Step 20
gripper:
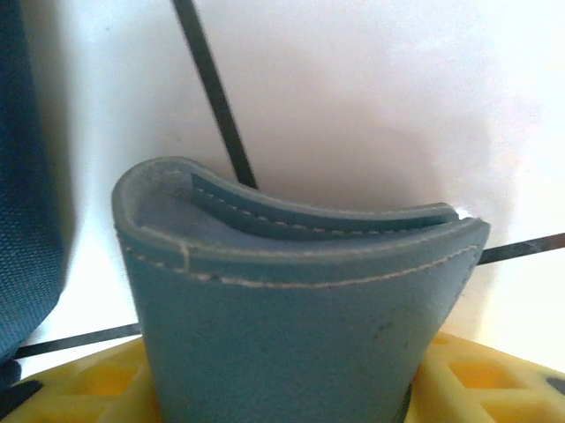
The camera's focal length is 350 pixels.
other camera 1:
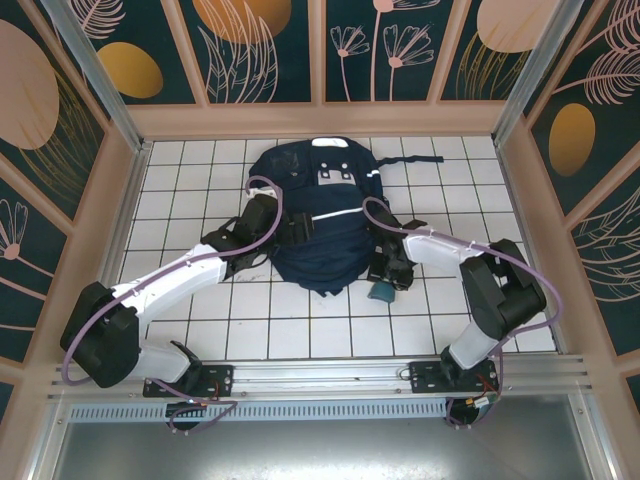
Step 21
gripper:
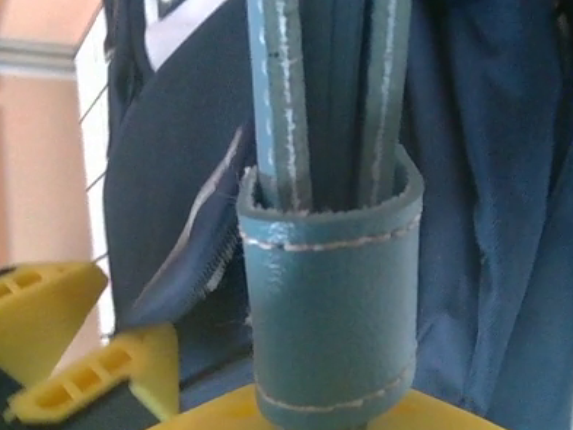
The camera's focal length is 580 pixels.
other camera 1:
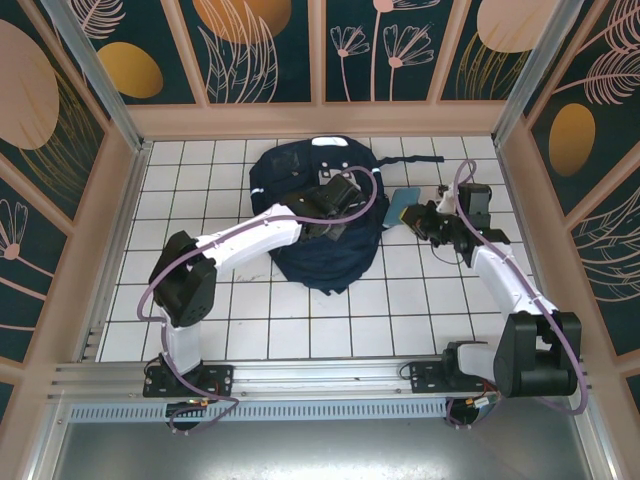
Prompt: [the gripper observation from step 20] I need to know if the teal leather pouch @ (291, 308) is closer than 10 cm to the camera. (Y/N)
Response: Y.

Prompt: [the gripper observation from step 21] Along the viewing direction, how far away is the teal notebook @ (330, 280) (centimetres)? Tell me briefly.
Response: Around 5.7 cm.

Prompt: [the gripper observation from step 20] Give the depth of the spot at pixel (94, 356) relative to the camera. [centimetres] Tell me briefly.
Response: Roughly 7.3 cm.

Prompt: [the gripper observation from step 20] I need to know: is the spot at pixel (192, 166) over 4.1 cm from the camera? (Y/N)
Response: Y.

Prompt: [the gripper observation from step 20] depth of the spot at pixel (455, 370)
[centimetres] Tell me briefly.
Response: Its depth is about 6.8 cm.

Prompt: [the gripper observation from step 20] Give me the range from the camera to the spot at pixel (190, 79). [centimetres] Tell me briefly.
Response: 6.9 cm.

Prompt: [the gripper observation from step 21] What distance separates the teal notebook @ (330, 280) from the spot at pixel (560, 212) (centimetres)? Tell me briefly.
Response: ~18.2 cm

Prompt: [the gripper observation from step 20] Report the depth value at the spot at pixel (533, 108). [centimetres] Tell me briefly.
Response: Close to 6.7 cm.

